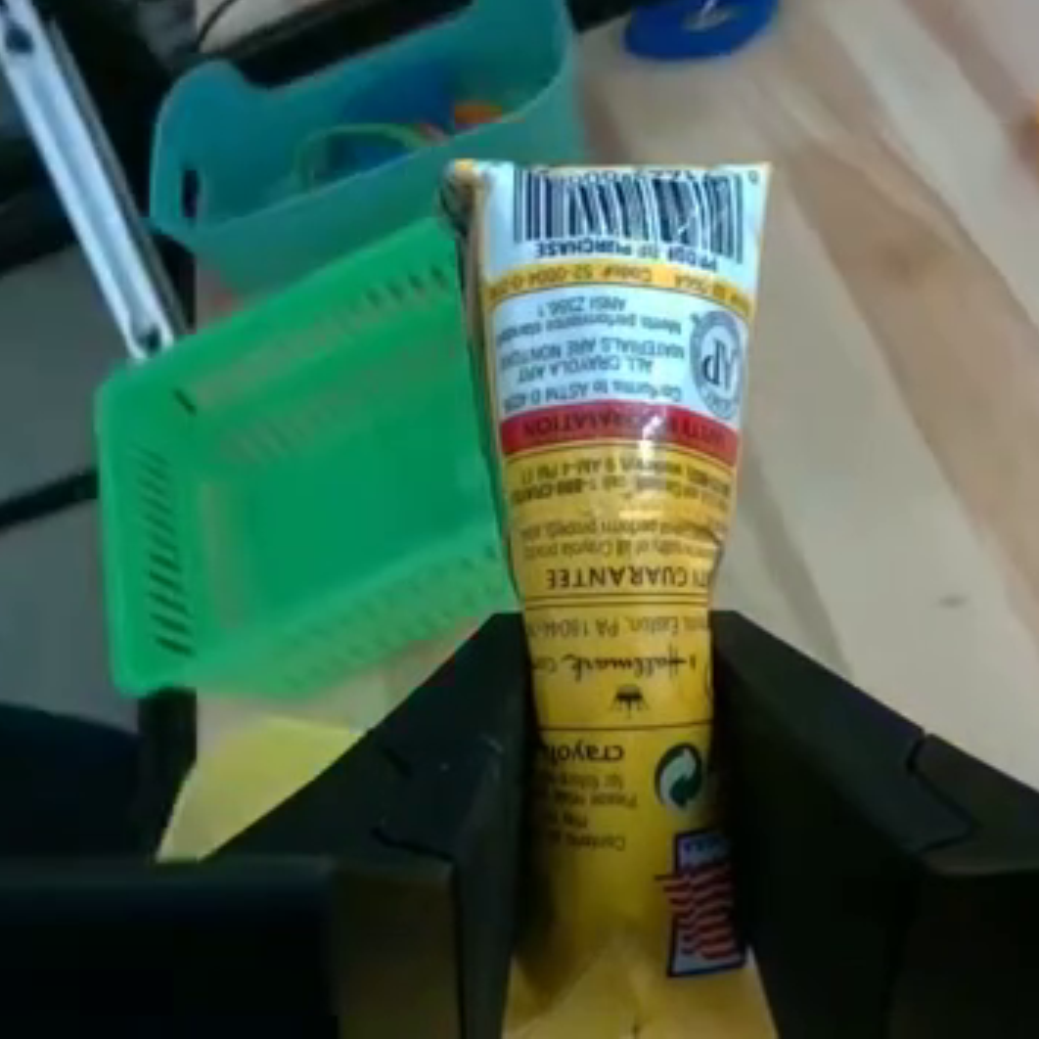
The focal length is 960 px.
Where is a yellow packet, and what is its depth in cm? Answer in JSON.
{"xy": [611, 248], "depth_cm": 9.6}
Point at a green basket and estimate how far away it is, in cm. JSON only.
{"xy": [303, 544], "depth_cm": 31.4}
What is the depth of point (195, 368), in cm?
29.7
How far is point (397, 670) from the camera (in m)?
0.28
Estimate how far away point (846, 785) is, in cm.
6.9
